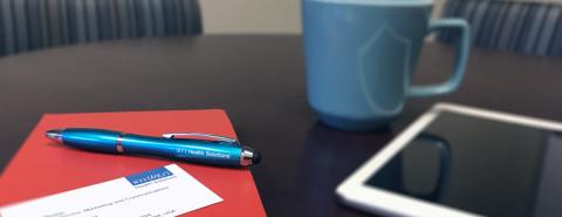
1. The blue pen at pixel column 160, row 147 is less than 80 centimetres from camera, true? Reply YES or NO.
YES
